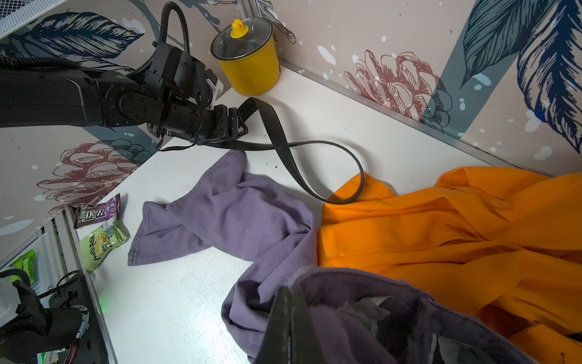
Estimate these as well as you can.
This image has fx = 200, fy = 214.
The picture puts the belt seen at x=284, y=151 at a depth of 41.1 cm.
Measured point to point, the yellow pot seen at x=249, y=69 and the spot at pixel x=387, y=71 are 33.5 cm apart.
The spot at pixel x=387, y=71 has a depth from the camera of 46.3 cm.
The z-distance from the camera to the yellow pot seen at x=249, y=69 is 52.9 cm.
Of the pair the spot at pixel x=114, y=198 and the orange garment seen at x=441, y=236, the one farther out is the spot at pixel x=114, y=198.
